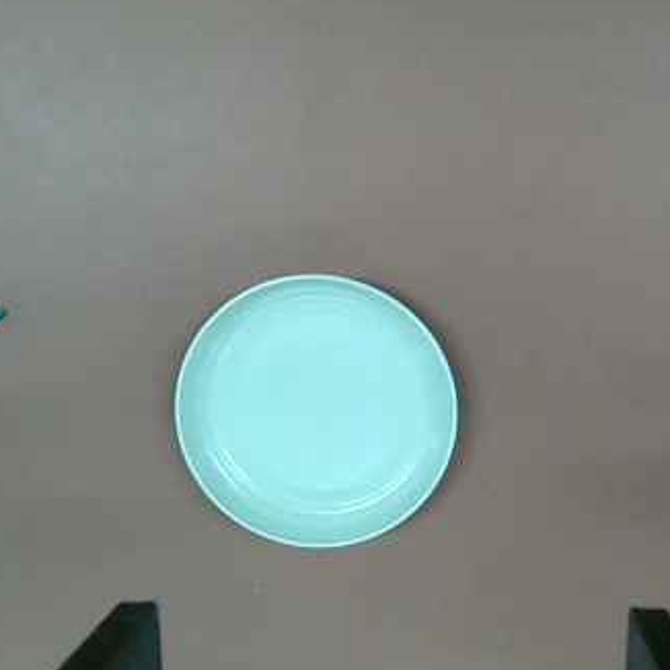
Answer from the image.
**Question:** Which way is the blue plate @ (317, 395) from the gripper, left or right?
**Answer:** left

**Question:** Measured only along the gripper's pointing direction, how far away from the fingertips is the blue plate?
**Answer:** 416 mm

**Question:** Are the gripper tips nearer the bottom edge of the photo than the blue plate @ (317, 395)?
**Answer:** yes

